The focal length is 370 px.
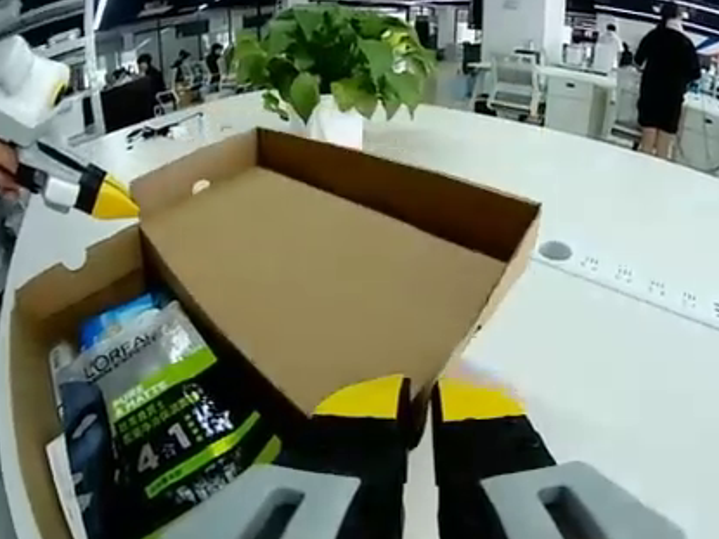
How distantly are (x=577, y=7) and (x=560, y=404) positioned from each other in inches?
266.77

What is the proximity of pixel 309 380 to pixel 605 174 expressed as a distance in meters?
0.66

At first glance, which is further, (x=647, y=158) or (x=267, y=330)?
(x=647, y=158)

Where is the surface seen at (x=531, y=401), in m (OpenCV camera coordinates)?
(0.116, 0.097, 0.226)

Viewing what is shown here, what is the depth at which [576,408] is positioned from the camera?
21.2 cm

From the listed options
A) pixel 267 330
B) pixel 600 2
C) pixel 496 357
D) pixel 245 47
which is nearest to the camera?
pixel 267 330

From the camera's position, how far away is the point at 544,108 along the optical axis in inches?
99.60

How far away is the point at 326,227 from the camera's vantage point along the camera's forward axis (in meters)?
0.26

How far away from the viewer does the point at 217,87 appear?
492.6 centimetres

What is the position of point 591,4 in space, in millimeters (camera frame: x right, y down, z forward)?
(3715, -4335, 3908)

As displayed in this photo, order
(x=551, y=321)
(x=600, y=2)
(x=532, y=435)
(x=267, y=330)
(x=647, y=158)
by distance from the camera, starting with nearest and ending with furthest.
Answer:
(x=532, y=435) → (x=267, y=330) → (x=551, y=321) → (x=647, y=158) → (x=600, y=2)

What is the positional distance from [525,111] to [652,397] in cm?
303.3

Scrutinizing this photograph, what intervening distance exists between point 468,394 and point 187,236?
24.6 centimetres

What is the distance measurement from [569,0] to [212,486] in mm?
6955

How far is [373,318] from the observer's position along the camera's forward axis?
18.8cm

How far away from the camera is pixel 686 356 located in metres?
0.22

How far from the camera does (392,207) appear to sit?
0.26 metres

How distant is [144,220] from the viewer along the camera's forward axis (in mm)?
298

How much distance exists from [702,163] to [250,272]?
115.41 inches

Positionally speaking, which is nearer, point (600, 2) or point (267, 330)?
point (267, 330)

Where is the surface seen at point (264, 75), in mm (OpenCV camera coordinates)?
(-174, -320, 545)

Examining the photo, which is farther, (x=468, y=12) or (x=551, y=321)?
(x=468, y=12)

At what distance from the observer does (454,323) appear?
17.9cm
